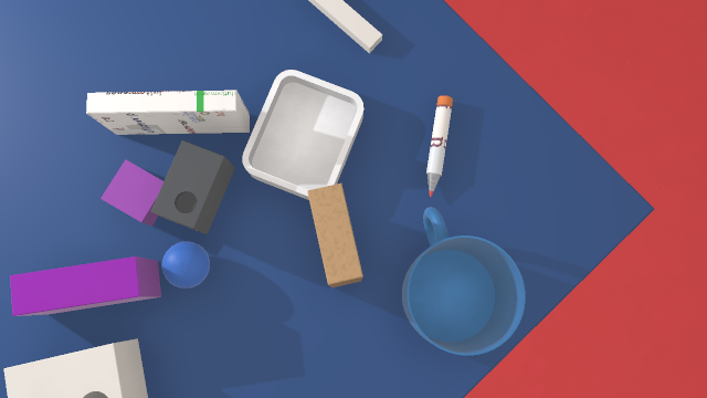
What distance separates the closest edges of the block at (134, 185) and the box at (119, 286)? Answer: 3 cm
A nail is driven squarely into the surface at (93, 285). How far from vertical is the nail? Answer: 0°
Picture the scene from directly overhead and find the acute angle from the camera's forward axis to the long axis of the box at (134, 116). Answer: 88°
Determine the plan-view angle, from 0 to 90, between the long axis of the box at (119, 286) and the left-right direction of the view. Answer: 9°
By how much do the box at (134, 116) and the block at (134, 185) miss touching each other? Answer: 3 cm
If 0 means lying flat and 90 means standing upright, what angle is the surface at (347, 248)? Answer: 0°
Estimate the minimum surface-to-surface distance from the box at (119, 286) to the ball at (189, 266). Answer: 1 cm
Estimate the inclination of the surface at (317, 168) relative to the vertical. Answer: 90°
